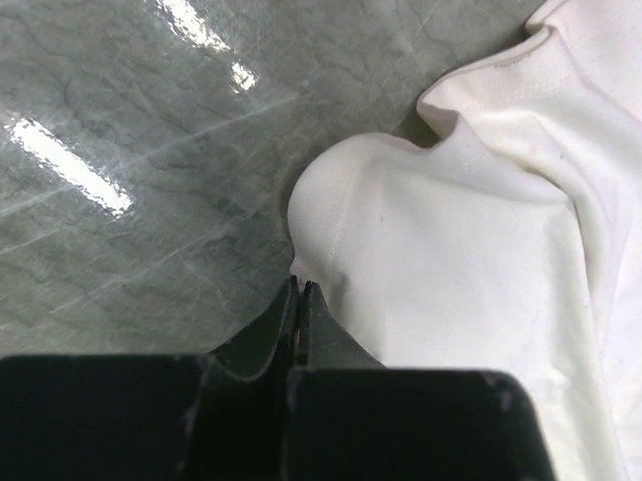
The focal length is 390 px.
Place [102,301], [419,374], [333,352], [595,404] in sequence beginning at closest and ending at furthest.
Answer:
[419,374] → [333,352] → [102,301] → [595,404]

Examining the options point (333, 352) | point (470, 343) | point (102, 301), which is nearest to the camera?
point (333, 352)

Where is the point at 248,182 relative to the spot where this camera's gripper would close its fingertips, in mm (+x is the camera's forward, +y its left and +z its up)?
(-4, 21, 40)

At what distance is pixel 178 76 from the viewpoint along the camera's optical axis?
0.126 meters

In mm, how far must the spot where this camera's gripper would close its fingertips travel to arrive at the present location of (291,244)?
21

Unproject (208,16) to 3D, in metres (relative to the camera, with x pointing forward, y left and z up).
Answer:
(0.123, 0.035, 0.072)

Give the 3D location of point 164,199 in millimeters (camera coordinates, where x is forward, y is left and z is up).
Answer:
(139, 55, 15)

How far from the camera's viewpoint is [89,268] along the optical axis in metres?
0.139

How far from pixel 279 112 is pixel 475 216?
107 millimetres

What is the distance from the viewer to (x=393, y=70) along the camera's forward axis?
14.7cm

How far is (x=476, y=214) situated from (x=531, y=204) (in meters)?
0.028

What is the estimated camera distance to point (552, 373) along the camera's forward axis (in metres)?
0.247

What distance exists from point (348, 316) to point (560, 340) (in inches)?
5.58

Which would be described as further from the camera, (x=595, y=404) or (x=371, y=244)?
(x=595, y=404)

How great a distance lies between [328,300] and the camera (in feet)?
0.570

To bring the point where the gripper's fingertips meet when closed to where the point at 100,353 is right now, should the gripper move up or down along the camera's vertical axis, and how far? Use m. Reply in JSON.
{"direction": "down", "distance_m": 0.025}

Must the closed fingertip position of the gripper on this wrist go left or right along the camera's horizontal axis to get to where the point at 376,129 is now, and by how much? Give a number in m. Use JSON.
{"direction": "right", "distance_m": 0.028}

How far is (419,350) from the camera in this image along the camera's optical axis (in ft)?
0.683

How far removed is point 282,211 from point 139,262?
56 millimetres

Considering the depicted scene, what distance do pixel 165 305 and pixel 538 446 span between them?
0.145 meters

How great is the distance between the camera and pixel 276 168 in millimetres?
147

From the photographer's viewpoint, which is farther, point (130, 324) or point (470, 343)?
point (470, 343)

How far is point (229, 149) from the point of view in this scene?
0.139m

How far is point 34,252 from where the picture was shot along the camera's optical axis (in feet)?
0.433

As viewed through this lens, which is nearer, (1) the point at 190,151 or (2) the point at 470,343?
(1) the point at 190,151

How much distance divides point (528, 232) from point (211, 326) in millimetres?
159

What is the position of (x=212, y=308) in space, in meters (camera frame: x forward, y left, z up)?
(0.160, 0.044, -0.026)
